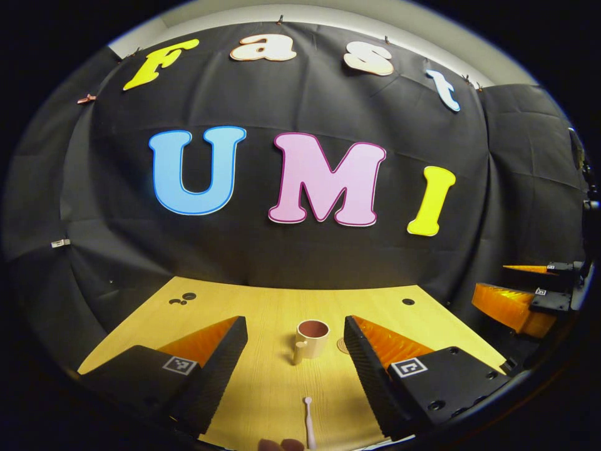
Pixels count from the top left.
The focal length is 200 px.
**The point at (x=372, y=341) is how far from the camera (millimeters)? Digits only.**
103

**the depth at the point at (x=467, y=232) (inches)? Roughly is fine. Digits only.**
27

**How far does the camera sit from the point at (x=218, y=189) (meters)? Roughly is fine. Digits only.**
0.57

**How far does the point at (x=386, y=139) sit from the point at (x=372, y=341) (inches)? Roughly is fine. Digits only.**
26

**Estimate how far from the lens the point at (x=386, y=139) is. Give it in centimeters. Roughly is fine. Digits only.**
56

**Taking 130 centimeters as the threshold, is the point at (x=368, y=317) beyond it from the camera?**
no

